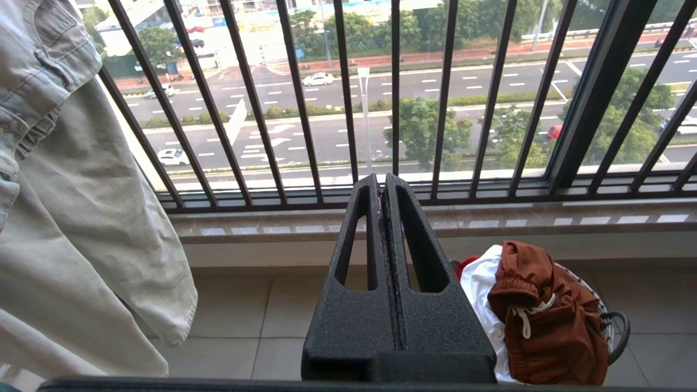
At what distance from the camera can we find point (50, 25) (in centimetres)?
47.6

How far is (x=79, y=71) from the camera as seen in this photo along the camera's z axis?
504 mm

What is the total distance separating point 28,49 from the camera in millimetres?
431

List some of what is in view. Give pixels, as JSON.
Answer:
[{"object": "white cloth", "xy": [481, 293]}]

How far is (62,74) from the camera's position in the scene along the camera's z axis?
0.465 metres
